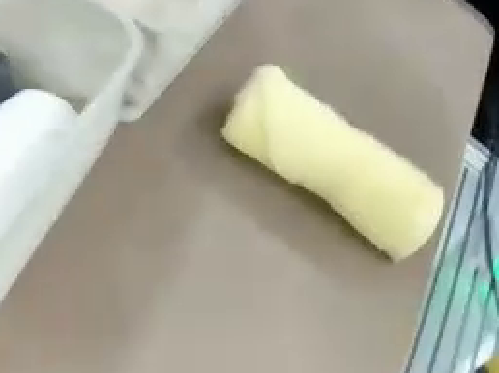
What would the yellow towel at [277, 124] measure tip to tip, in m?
It comes to about 0.212 m.
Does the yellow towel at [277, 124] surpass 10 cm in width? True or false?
false
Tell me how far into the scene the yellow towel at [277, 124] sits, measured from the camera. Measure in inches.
Approximately 23.6 in.
